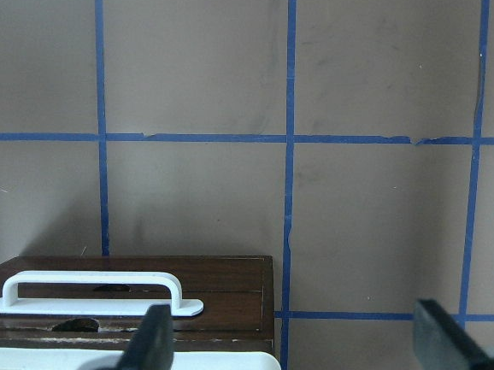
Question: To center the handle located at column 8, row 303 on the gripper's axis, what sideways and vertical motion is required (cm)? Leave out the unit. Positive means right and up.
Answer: (-25.2, -9.3)

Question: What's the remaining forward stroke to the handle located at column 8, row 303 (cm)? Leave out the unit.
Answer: 20.7

